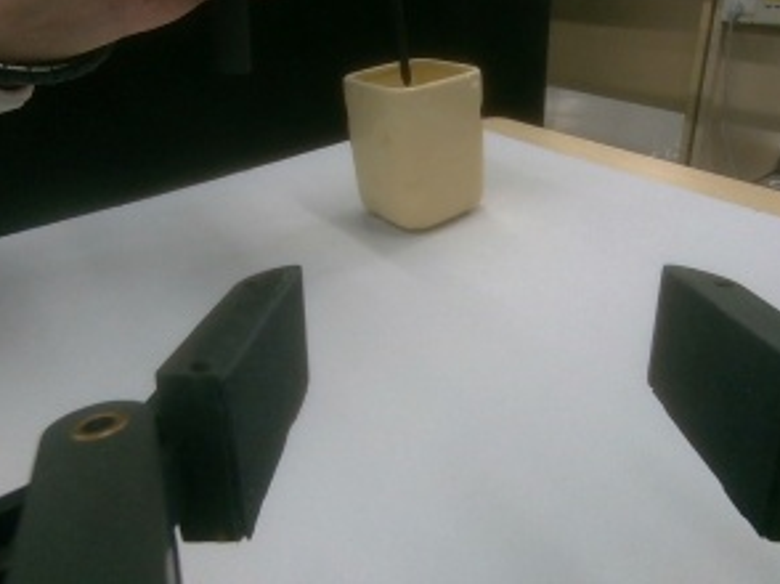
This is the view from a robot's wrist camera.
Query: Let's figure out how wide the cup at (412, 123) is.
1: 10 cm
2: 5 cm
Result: 1
